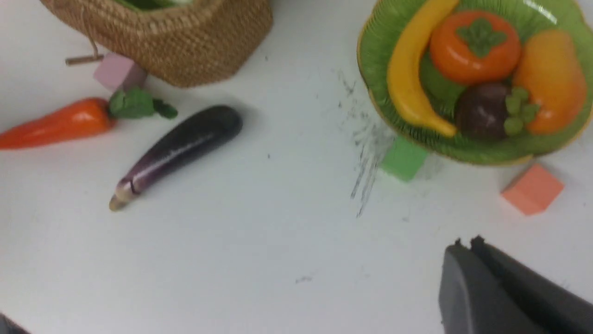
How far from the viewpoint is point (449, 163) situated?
463 millimetres

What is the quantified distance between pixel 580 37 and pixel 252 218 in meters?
0.405

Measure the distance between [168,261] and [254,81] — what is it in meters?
0.226

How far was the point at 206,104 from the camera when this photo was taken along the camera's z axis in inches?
19.43

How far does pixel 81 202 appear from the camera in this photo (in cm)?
47.1

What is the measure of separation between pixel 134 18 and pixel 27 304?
31.5cm

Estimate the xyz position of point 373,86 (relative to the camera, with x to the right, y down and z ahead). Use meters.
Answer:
(0.084, -0.093, 0.463)

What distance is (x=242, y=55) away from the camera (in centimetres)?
48.6

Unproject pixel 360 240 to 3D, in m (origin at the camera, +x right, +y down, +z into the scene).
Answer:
(0.068, 0.073, 0.443)

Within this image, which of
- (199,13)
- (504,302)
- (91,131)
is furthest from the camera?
(91,131)

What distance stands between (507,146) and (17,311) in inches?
21.21

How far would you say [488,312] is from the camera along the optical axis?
83mm

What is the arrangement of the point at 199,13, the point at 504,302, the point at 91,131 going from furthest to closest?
the point at 91,131 > the point at 199,13 > the point at 504,302

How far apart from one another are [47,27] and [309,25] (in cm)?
32.4

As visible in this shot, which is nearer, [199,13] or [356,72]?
[199,13]

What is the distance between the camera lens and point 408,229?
444mm

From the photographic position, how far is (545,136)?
432 mm

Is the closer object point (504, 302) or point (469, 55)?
point (504, 302)

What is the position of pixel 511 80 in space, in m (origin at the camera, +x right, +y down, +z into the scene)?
(0.225, -0.096, 0.443)

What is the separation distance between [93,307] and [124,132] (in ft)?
0.637

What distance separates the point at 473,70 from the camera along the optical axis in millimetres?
432

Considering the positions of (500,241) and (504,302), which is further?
(500,241)

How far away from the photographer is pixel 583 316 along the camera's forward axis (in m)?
0.080
